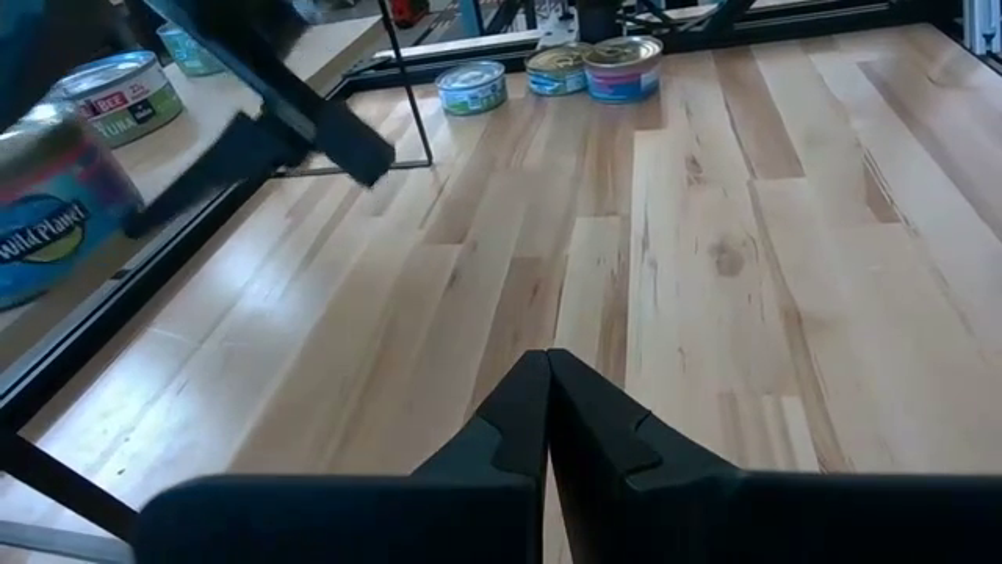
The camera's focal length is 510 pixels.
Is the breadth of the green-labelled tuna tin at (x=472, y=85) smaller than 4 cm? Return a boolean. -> false
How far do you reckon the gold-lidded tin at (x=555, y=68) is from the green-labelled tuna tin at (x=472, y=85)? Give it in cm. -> around 9.9 cm
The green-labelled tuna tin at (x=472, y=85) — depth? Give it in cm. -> around 59.1 cm
